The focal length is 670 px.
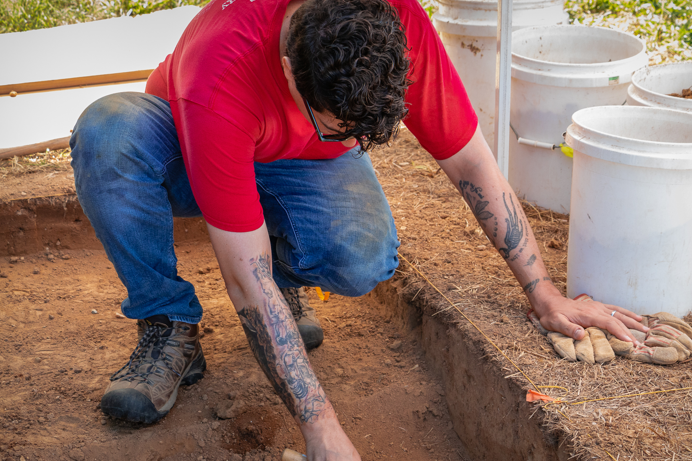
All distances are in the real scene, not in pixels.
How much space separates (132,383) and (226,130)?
0.89 meters

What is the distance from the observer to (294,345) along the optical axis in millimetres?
1644

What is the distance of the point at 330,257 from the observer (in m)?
2.03

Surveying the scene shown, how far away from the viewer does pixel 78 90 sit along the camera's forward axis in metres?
4.04

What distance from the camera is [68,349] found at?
7.93ft

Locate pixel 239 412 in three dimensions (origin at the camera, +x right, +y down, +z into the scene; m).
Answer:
(-0.33, 0.58, 2.08)

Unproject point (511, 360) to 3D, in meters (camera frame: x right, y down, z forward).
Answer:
(0.48, 0.37, 1.90)

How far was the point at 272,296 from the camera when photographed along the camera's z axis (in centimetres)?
164

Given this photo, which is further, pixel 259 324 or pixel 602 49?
pixel 602 49

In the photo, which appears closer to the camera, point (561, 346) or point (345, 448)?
point (345, 448)

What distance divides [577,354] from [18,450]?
162cm

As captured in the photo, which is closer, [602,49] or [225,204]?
[225,204]

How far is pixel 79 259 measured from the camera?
3.05m

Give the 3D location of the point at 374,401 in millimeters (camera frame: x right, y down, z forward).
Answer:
(96, 567, 2182)

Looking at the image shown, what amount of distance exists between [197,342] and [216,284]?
2.21 ft

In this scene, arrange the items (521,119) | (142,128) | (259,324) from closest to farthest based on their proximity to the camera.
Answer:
(259,324) → (142,128) → (521,119)

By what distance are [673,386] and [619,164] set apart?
653mm

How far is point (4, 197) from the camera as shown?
301 centimetres

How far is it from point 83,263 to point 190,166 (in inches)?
65.8

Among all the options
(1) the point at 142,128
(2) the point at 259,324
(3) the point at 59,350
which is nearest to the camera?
(2) the point at 259,324

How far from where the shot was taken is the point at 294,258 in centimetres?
207

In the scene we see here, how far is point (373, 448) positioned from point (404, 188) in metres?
1.46

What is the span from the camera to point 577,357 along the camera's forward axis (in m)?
1.87
